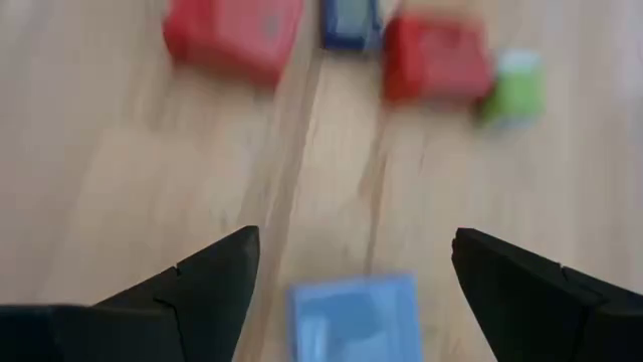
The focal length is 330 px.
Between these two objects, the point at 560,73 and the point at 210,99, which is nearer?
the point at 210,99

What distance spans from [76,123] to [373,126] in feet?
0.47

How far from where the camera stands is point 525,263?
0.07m

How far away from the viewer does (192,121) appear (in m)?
0.16

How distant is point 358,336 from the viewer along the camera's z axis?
0.13 metres

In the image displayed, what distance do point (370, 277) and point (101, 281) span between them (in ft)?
0.40

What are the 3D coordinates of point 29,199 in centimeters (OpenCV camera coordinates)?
(-12.2, 0.6, 13.4)

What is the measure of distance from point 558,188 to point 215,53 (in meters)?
0.23

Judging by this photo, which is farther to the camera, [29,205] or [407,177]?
[407,177]

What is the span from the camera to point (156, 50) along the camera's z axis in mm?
159

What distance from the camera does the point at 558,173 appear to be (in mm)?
219

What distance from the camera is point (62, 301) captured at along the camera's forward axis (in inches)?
5.14

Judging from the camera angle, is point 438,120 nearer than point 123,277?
No

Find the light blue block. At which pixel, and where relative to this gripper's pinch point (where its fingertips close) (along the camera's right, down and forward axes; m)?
(354, 317), offset (0.002, 0.036, 0.025)

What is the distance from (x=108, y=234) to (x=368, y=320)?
4.61 inches

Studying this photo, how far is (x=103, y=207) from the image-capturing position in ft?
0.46

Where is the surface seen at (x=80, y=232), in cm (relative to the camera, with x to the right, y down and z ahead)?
(-10.3, 2.1, 13.7)

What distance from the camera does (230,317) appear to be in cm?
8.2
